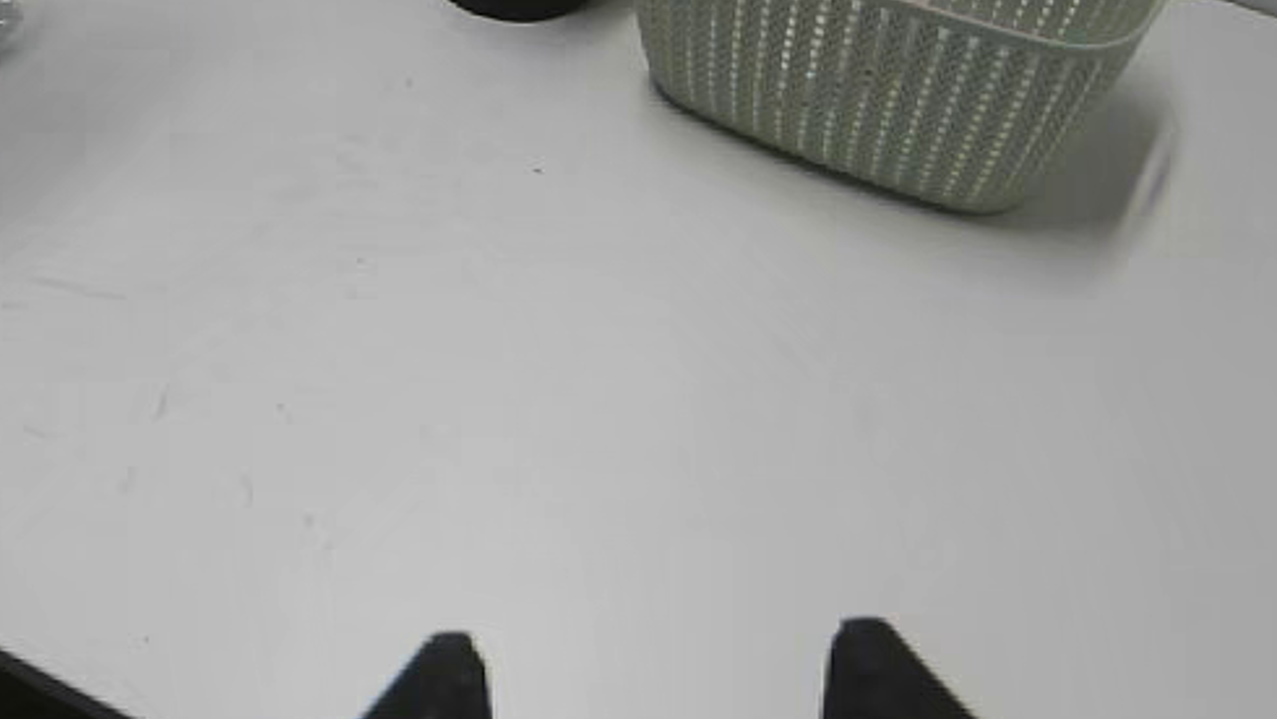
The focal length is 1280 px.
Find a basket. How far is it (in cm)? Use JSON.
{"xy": [905, 14], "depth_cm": 44.8}
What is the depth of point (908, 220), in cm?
51.0
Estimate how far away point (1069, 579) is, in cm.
40.7
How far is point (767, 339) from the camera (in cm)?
46.2
